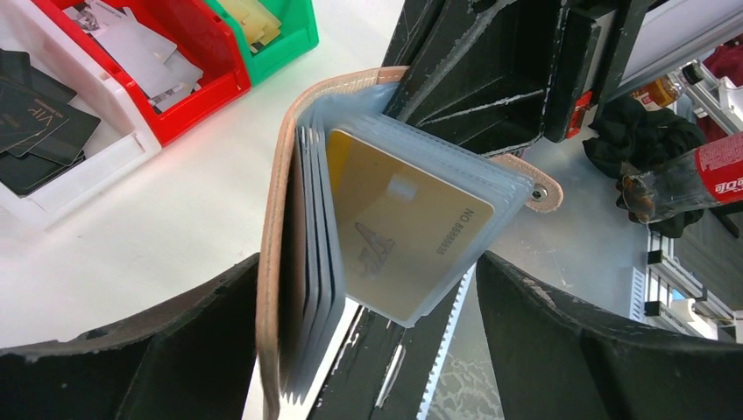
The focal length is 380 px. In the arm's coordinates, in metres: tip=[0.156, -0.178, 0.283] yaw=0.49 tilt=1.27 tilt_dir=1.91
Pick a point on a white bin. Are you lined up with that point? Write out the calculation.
White bin: at (122, 146)
Going straight down, the gripper lands at: (372, 258)
Error right in the image ~ -0.139 m
Error up in the image ~ 0.137 m
Image right, in the arm's axes = (cos(yaw), sin(yaw)) = (cos(0.49), sin(0.49)) = (0.882, 0.471)
Image up, in the arm's axes = (-sin(yaw), cos(yaw)) = (-0.471, 0.882)
Move = error right * image right + error up * image up = -0.139 * (0.882, 0.471) + 0.137 * (-0.471, 0.882) = (-0.187, 0.055) m
Goal = tip + move = (0.156, -0.178) + (-0.187, 0.055) = (-0.031, -0.123) m
Length of the move = sqrt((-0.187)**2 + 0.055**2) = 0.195 m
Lined up (within 0.02 m)? 0.195 >= 0.02, so no
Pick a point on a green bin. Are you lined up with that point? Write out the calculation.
Green bin: at (298, 39)
Going straight down, the gripper lands at: (372, 258)
Error right in the image ~ 0.008 m, ignoring height (the point only appears left of the landing spot because of the viewpoint)
Error up in the image ~ 0.323 m
Image right, in the arm's axes = (cos(yaw), sin(yaw)) = (cos(0.49), sin(0.49)) = (0.882, 0.471)
Image up, in the arm's axes = (-sin(yaw), cos(yaw)) = (-0.471, 0.882)
Move = error right * image right + error up * image up = 0.008 * (0.882, 0.471) + 0.323 * (-0.471, 0.882) = (-0.145, 0.289) m
Goal = tip + move = (0.156, -0.178) + (-0.145, 0.289) = (0.011, 0.111) m
Length of the move = sqrt((-0.145)**2 + 0.289**2) = 0.323 m
Lined up (within 0.02 m)? 0.323 >= 0.02, so no
